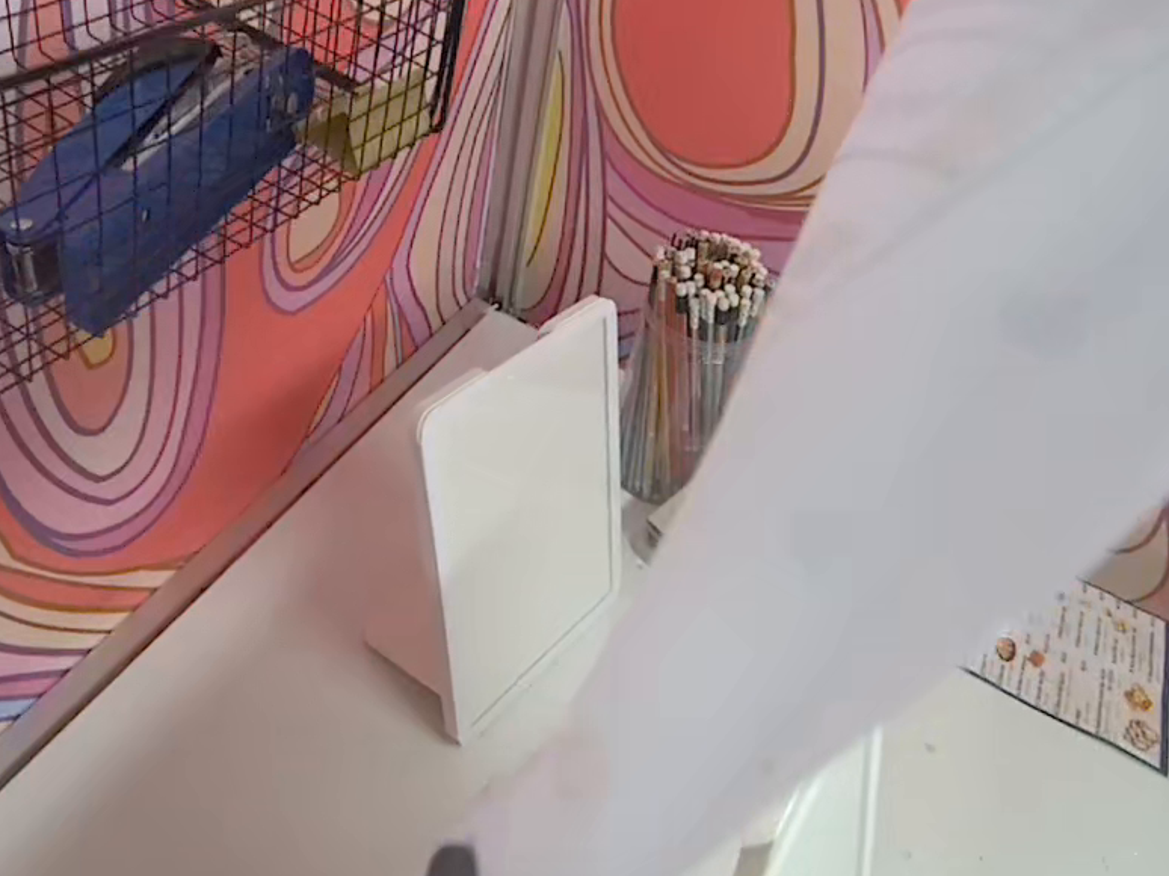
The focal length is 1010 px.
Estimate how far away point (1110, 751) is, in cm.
66.7
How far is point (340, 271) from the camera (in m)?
0.78
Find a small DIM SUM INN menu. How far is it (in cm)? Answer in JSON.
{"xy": [1085, 657], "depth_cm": 72.2}
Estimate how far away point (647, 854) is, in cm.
8.0
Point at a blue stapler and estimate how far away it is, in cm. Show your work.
Location: (178, 141)
Opposite edges: (91, 109), (211, 229)
Apparent size = sqrt((211 - 91)**2 + (229 - 109)**2) = 170 px
Real size ~ 5.6 cm
Depth = focal length * real size / apparent size = 1010 * 5.6 / 170 = 33.3 cm
